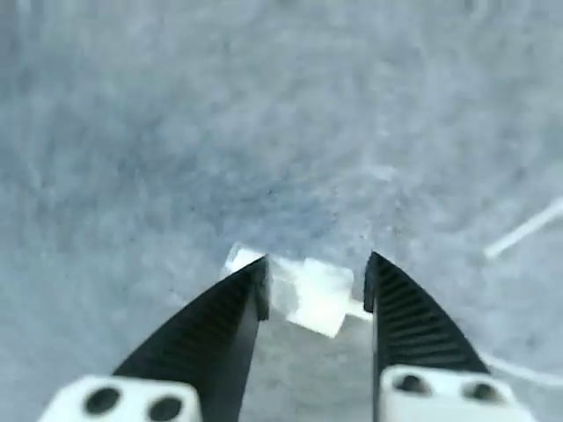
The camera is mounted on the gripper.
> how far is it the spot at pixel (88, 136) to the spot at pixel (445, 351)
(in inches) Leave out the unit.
4.6
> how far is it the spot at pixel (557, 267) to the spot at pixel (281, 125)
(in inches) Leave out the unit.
4.0
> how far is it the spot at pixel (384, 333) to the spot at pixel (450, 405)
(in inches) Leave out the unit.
0.9
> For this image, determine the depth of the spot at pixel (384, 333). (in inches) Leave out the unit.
3.6
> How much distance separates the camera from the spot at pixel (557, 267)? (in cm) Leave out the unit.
13.2
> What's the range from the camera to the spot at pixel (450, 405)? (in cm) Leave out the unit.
7.0
